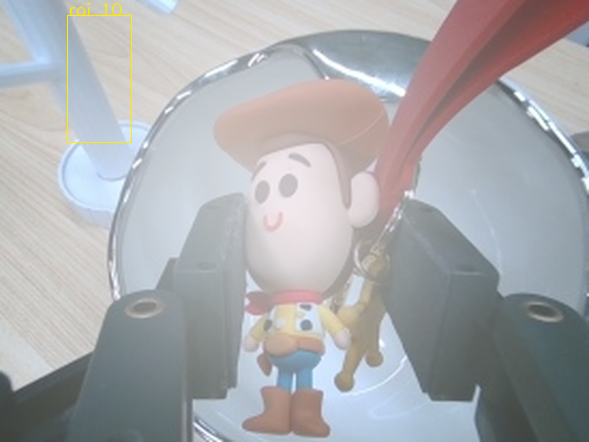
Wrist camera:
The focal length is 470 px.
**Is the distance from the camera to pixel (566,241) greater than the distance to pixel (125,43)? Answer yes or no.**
no

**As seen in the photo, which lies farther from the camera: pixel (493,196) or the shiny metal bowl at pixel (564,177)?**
pixel (493,196)

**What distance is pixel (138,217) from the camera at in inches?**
5.4 inches

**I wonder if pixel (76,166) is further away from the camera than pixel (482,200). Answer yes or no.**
yes

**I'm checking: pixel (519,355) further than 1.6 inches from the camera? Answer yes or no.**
yes

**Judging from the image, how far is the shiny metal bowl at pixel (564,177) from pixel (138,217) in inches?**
4.7 inches

